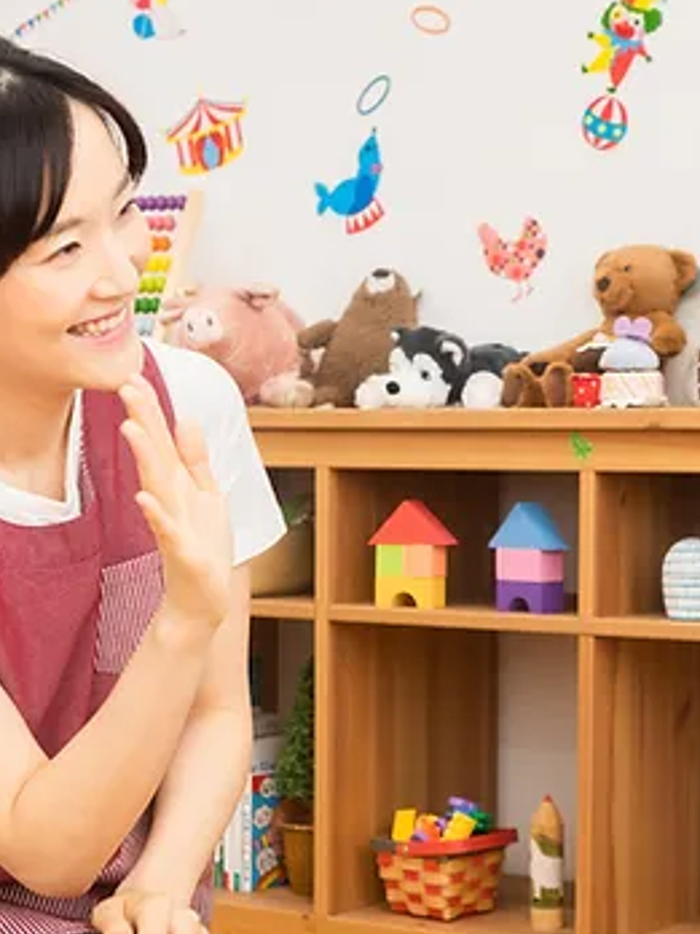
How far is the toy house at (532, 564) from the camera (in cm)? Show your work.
Endpoints: (528, 501), (528, 613)
Real size ≈ 13.0 cm
Size in the image = 613 - 501 = 112 px
Focal length ≈ 2100 px
Distance = focal length × real size / size in the image = 2100 × 13.0 / 112 = 243.8 cm
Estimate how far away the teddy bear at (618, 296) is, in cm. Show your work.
Endpoints: (680, 250), (553, 407)
Real size ≈ 24.5 cm
Size in the image = √((680 - 553)² + (407 - 250)²) = 202 px
Distance = focal length × real size / size in the image = 2100 × 24.5 / 202 = 254.7 cm
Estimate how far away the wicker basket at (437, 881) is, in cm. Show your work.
Endpoints: (374, 857), (515, 843)
Real size ≈ 16.6 cm
Size in the image = √((515 - 374)² + (857 - 843)²) = 142 px
Distance = focal length × real size / size in the image = 2100 × 16.6 / 142 = 245.5 cm
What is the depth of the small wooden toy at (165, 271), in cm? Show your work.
Endpoints: (159, 195), (155, 334)
Real size ≈ 19.7 cm
Size in the image = √((159 - 155)² + (334 - 195)²) = 139 px
Distance = focal length × real size / size in the image = 2100 × 19.7 / 139 = 297.6 cm
